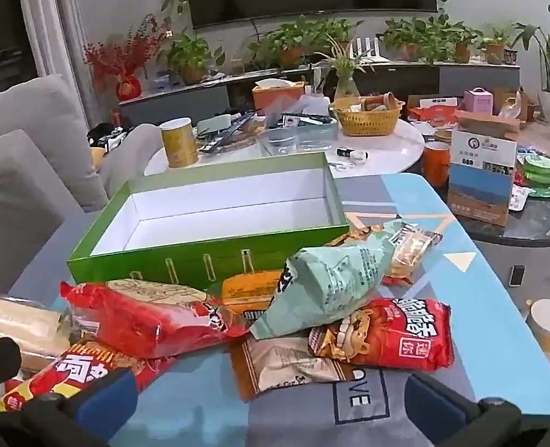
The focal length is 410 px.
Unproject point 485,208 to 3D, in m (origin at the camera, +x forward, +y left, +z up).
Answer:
(0.784, -0.444, 0.043)

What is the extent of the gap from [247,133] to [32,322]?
0.919 m

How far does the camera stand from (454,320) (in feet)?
1.059

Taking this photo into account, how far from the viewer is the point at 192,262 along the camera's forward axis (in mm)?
368

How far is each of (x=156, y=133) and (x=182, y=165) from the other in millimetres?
253

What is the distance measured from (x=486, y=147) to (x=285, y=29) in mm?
1905

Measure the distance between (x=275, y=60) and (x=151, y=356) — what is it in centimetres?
240.9

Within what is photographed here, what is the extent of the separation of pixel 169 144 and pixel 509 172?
81.0cm

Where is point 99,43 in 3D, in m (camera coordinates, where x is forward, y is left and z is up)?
(2.316, 1.131, 1.215)

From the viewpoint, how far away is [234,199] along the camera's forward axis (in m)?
0.558

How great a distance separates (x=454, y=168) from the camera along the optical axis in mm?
794

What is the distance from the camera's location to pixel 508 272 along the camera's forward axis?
77.8 centimetres

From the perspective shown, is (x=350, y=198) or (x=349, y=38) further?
(x=349, y=38)

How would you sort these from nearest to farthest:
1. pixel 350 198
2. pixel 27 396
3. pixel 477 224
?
1. pixel 27 396
2. pixel 350 198
3. pixel 477 224

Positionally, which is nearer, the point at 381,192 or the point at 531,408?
the point at 531,408

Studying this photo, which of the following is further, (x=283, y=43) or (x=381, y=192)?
(x=283, y=43)

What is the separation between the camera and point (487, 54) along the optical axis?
2.355 meters

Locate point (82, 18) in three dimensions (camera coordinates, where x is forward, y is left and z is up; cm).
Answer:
(223.2, 124.5, 139.3)

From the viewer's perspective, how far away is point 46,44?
1941 mm

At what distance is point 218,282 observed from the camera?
0.377 meters

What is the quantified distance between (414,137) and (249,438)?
97.8cm

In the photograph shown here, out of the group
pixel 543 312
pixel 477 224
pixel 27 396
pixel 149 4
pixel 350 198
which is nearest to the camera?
pixel 27 396

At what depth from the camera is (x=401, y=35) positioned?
2346 millimetres
